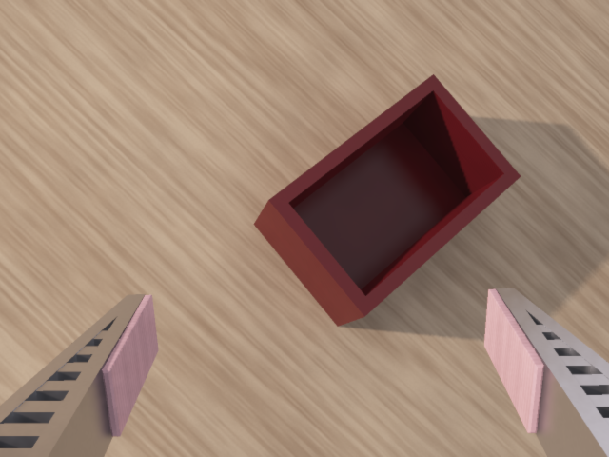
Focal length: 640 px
So how far away from us is the tray at x=384, y=201 in this picture?
[A] 16.2 centimeters [B] 34.9 centimeters
Answer:
[B] 34.9 centimeters
Compute the depth of the surface at x=187, y=419 in camera coordinates.
[A] 16.5 centimeters [B] 30.1 centimeters [C] 9.0 centimeters
Answer:
[B] 30.1 centimeters
Depth estimate for the surface at x=146, y=13, please.
[A] 8.3 centimeters [B] 4.1 centimeters [C] 17.0 centimeters [D] 34.7 centimeters
Answer:
[D] 34.7 centimeters
